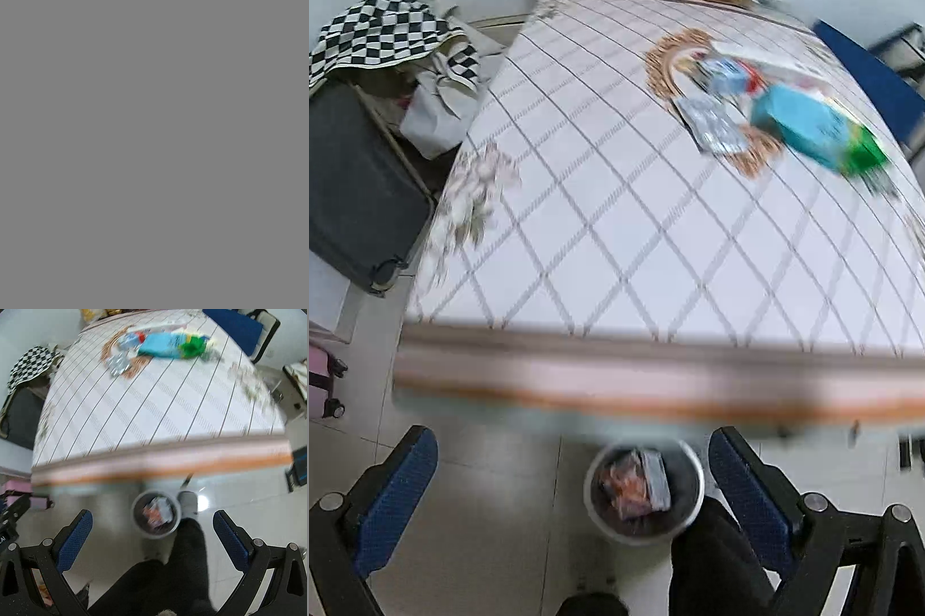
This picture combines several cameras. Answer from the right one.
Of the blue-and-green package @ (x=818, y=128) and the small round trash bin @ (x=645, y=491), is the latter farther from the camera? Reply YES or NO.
YES
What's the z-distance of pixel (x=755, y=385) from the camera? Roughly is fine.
Looks like 25cm.
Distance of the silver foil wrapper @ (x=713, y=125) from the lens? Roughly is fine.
Maybe 36cm.
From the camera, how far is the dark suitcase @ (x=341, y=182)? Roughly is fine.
It's about 68cm away.
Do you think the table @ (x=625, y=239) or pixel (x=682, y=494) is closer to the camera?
The table @ (x=625, y=239) is in front.
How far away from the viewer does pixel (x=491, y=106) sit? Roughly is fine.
Roughly 36cm from the viewpoint.
